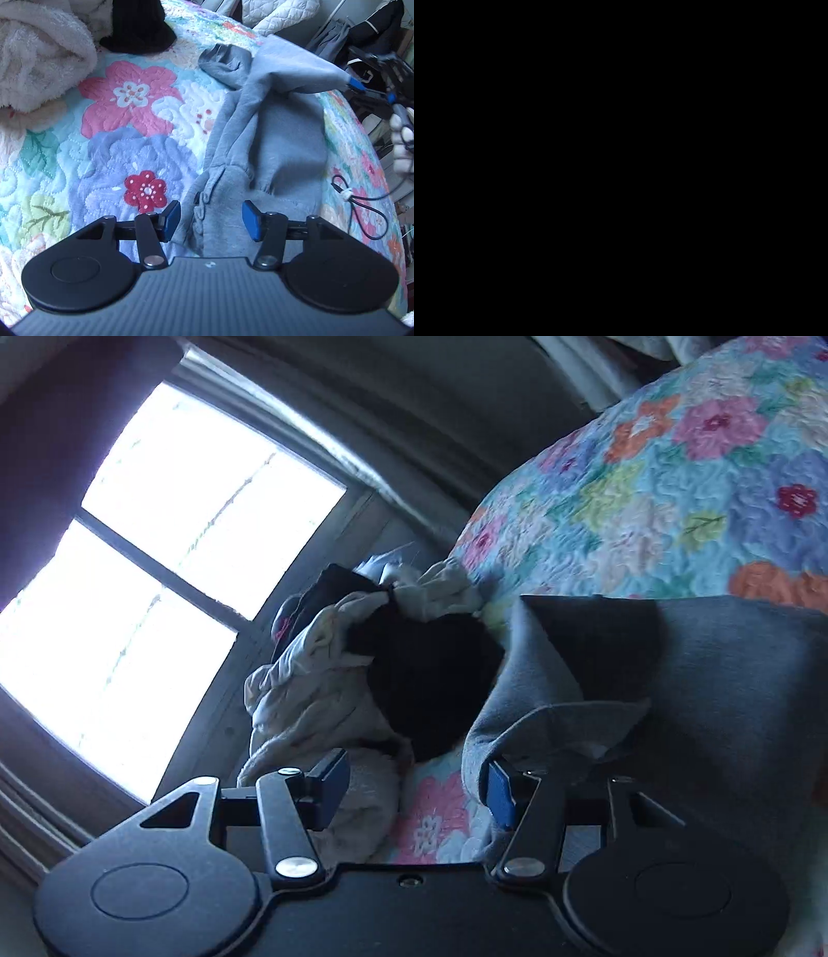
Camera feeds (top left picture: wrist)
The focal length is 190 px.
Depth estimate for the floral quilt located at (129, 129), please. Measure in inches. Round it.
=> Estimated at 9 inches.
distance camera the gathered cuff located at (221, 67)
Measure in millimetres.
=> I'd say 328 millimetres.
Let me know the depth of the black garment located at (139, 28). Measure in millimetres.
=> 285 millimetres, roughly.
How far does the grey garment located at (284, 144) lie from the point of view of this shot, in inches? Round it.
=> The grey garment located at (284, 144) sits about 11 inches away.
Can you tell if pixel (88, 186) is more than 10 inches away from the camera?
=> No
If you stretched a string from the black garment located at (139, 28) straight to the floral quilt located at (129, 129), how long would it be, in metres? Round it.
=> Roughly 0.22 metres.
